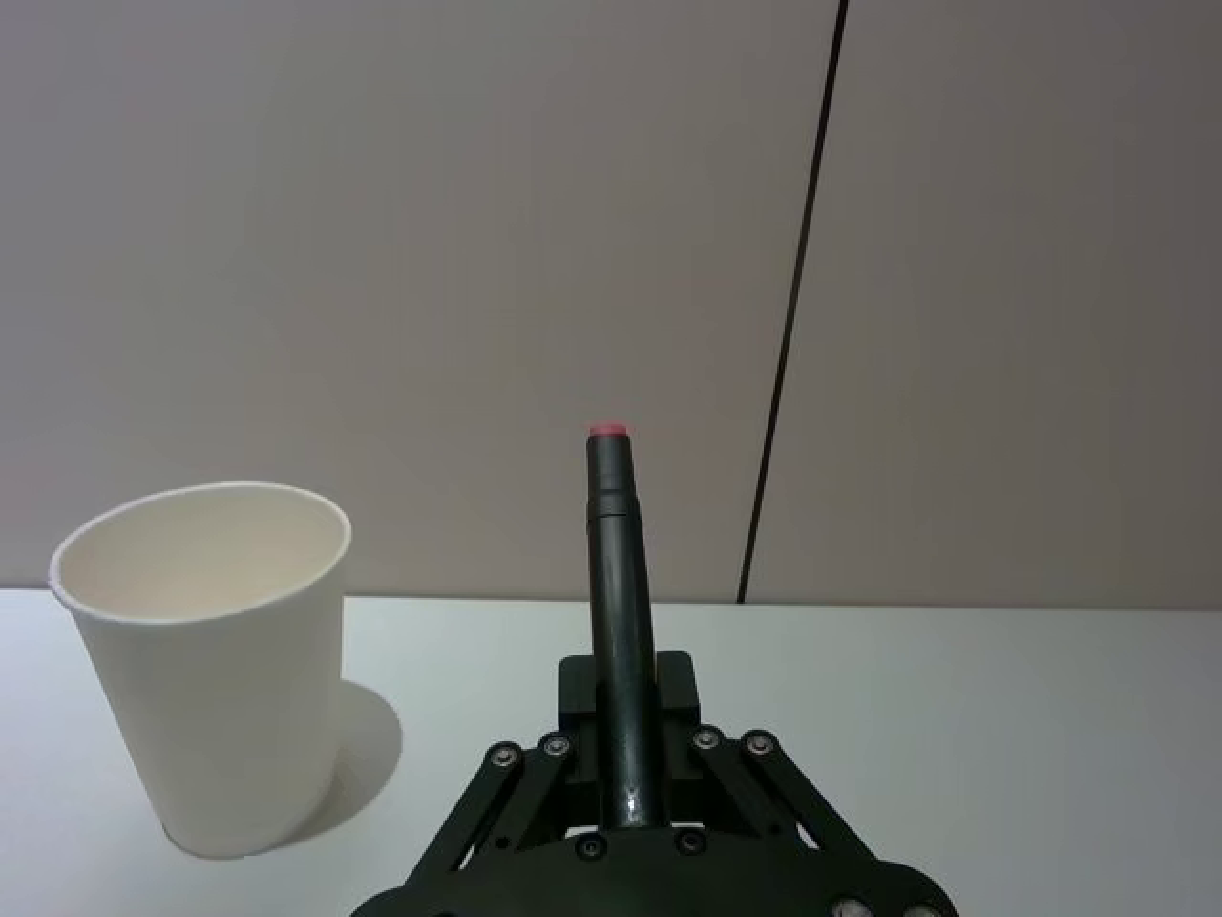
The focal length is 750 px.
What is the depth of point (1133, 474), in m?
0.419
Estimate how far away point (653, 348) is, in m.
0.372
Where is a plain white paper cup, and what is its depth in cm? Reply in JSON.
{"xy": [212, 671], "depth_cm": 22.7}
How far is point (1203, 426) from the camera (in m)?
0.408
